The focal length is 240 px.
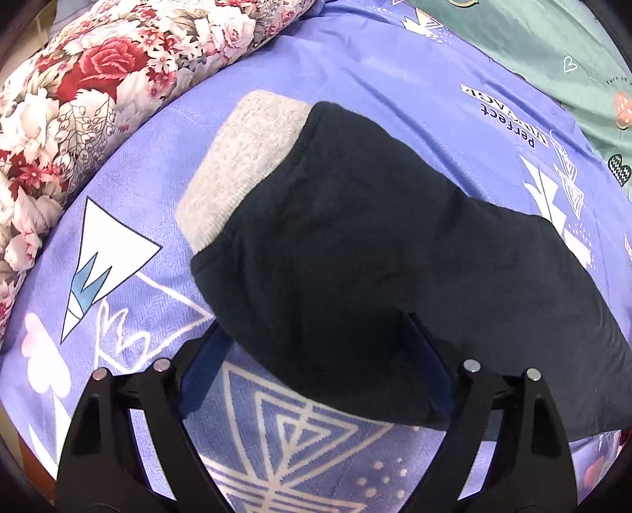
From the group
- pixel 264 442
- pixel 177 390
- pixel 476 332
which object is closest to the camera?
pixel 177 390

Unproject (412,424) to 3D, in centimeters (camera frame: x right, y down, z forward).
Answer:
(5.0, 8.9, 9.3)

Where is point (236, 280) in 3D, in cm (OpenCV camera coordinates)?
(-3.1, 1.1, 9.1)

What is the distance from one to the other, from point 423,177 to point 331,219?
62 millimetres

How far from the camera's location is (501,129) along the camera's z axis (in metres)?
0.21

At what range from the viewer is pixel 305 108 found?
10.9cm

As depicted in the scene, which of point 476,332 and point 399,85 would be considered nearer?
point 476,332

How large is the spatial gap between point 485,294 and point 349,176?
10.6 cm

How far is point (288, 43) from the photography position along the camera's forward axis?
9.38 inches

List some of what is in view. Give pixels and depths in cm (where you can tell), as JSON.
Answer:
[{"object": "purple patterned bedsheet", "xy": [130, 205], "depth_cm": 13.9}, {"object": "floral pillow", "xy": [79, 79]}, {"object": "dark navy pants", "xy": [375, 244], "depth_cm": 11.2}, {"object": "grey ribbed cuff", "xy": [241, 165], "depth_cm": 10.1}]

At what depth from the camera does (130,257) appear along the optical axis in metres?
0.13

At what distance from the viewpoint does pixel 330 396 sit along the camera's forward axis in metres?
0.09

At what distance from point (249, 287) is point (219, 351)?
0.111 feet

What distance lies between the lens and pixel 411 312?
11.1 cm

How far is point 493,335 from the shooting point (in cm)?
11.1

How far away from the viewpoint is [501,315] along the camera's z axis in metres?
0.12

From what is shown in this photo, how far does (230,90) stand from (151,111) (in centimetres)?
8.2
